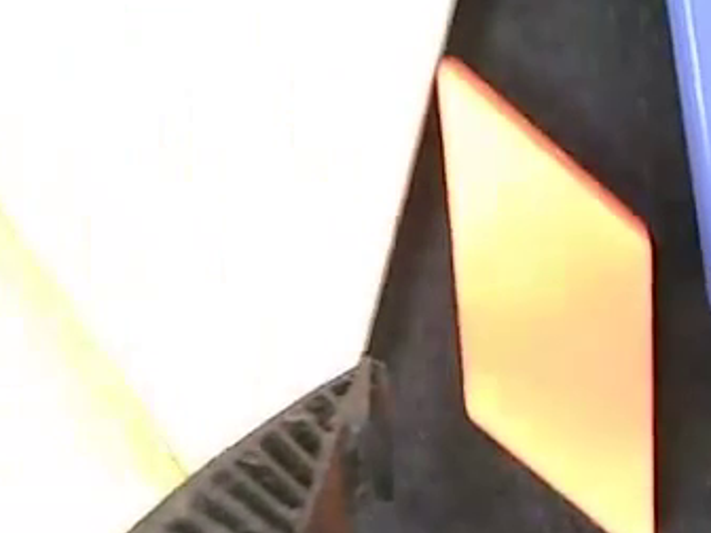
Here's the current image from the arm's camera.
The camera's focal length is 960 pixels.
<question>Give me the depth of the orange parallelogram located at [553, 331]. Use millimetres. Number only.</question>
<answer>131</answer>
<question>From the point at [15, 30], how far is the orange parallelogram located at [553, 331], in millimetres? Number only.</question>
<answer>81</answer>
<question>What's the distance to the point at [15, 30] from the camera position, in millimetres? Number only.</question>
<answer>129</answer>
